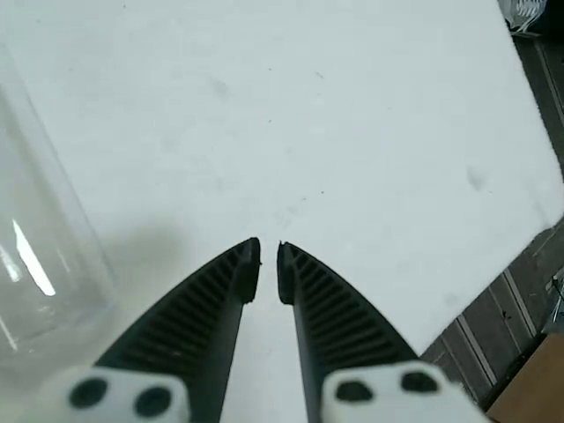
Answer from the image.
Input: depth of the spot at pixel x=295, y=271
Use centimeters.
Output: Roughly 11.8 cm
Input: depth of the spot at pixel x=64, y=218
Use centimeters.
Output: Roughly 14.0 cm
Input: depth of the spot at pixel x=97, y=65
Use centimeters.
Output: Roughly 14.3 cm
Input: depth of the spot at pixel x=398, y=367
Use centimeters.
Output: Roughly 8.1 cm
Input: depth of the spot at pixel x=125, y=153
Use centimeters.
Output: Roughly 14.7 cm
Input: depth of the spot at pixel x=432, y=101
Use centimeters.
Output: Roughly 20.6 cm
